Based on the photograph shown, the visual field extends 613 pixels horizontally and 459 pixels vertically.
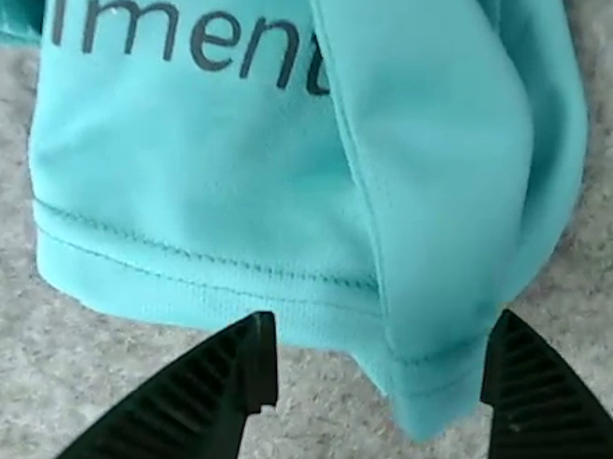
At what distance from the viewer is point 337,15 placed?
0.115 meters

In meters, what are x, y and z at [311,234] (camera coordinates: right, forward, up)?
(0.001, 0.146, -0.001)

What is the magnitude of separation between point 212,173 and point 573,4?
9.5cm

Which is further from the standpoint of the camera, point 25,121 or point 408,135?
point 25,121

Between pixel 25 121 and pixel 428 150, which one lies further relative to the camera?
pixel 25 121

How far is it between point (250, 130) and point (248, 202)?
0.016 metres

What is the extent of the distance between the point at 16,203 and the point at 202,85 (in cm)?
6.8

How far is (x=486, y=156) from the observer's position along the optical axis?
5.01 inches

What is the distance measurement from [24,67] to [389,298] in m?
0.106

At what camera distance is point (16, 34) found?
13.6 cm

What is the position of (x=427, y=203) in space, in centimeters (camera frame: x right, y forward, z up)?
(2.5, 13.0, 0.5)

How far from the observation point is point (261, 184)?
0.477ft

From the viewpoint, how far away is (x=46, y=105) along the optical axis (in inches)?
5.58

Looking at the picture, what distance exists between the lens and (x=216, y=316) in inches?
5.92

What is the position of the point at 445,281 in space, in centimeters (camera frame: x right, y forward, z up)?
(3.0, 13.8, -1.1)

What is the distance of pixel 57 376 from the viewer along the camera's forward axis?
0.189m

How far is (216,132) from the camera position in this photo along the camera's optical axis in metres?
0.142

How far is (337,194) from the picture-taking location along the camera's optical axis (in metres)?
0.145

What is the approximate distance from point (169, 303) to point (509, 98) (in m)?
0.088
